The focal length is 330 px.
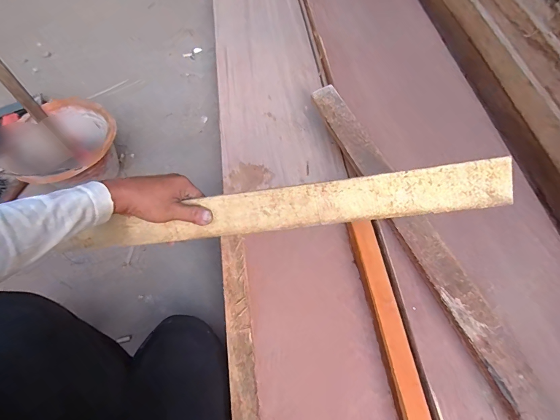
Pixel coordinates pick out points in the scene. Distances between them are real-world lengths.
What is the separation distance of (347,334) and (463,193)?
34.6 centimetres

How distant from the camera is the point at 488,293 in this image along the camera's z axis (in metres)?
0.571

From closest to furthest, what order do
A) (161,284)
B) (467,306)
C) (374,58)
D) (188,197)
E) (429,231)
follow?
1. (188,197)
2. (467,306)
3. (429,231)
4. (161,284)
5. (374,58)

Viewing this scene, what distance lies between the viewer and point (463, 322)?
509 millimetres

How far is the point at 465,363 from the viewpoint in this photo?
0.508m

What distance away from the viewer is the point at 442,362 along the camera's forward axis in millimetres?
522

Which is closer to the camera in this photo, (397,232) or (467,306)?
(467,306)

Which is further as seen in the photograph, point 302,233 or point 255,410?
point 302,233

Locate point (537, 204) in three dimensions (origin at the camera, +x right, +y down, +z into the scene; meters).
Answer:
(0.503, -0.011, 0.641)

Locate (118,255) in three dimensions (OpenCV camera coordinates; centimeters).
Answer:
(-39.3, 11.1, 80.8)

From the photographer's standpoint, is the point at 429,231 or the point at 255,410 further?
the point at 429,231

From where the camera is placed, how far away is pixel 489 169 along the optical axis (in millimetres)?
368

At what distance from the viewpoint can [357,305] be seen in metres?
0.627

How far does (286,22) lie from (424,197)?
98.9cm

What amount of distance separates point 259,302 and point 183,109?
66.5 cm

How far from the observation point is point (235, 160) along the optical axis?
816 millimetres

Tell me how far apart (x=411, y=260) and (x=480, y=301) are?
0.119 meters

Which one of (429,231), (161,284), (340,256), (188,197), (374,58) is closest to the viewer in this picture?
(188,197)

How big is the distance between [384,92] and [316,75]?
8.21 inches

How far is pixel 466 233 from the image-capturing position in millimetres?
621

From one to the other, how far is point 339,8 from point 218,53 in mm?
417

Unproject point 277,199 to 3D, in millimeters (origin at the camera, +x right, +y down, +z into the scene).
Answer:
(-3, -13, 433)

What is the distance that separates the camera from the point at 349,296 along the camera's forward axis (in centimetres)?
63.8
